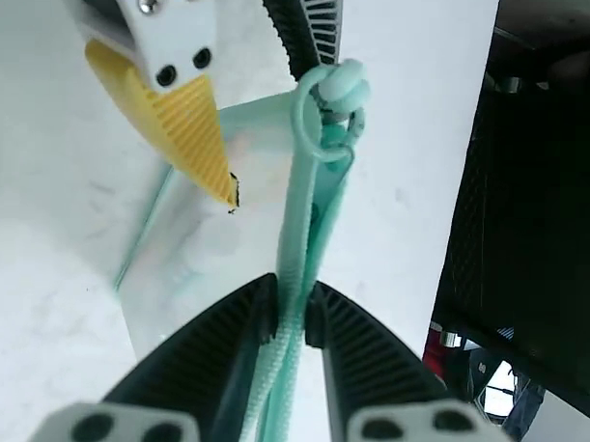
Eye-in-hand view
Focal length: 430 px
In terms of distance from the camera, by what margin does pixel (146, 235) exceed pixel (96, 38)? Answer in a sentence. Pixel (146, 235) is 17.5 centimetres farther back.
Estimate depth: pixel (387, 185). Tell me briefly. Roughly 45.7 centimetres from the viewpoint.
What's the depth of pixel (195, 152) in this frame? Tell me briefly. 15.3 centimetres, roughly.
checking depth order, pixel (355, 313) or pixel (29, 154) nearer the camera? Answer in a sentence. It looks like pixel (355, 313) is nearer.
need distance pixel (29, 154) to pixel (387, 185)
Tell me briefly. 32.2 centimetres
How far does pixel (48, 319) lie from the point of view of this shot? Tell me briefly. About 28.4 centimetres.
